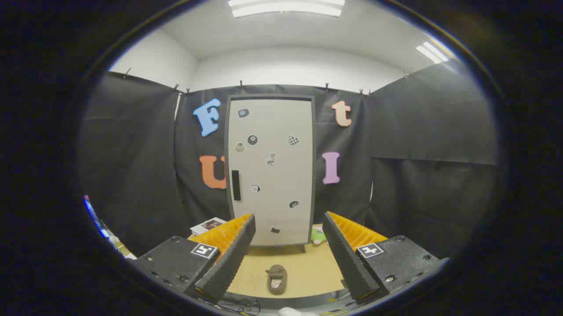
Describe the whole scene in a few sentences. A fisheye view looks past two dark gripper jaws with orange parts toward a pale door-like panel with small dark stickers on it. Black sheets hang around the panel, with large colored letters on either side. A brown shoe sits on a light wooden surface in front.
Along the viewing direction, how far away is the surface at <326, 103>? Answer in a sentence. The range from the camera to the surface at <326, 103> is 1141 mm.
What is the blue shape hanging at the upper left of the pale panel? It is a large letter F.
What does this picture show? It shows a robot gripper facing a light-colored panel set among black sheets decorated with big colorful letters.
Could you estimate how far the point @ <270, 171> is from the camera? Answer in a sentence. Along the camera's viewing axis, the point @ <270, 171> is 572 mm out.
